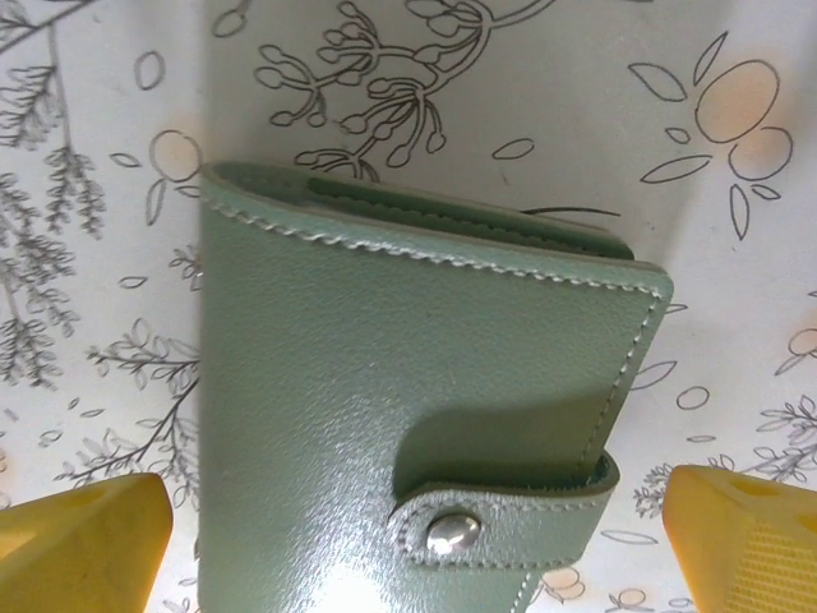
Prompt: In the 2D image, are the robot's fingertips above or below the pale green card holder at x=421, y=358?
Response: below

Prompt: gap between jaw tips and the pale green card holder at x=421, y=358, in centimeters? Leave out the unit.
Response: 3.4

